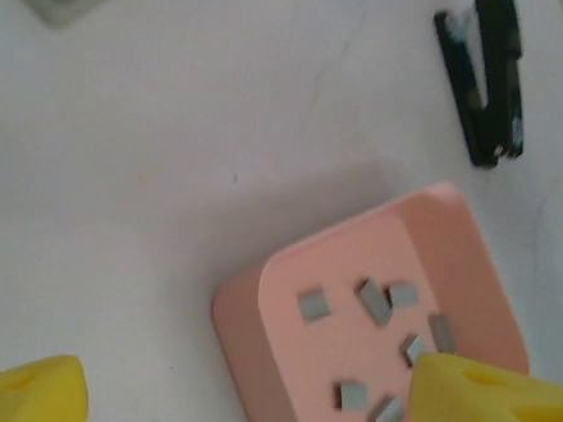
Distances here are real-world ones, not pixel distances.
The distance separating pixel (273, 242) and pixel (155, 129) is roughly 8 cm.
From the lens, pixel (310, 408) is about 25 cm away.
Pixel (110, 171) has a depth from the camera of 21 cm.
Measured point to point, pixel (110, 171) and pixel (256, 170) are 8 cm apart.
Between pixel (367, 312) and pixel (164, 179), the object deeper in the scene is pixel (367, 312).
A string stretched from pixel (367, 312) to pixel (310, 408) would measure 7 cm.
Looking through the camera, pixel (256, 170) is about 27 cm away.
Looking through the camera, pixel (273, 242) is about 26 cm away.
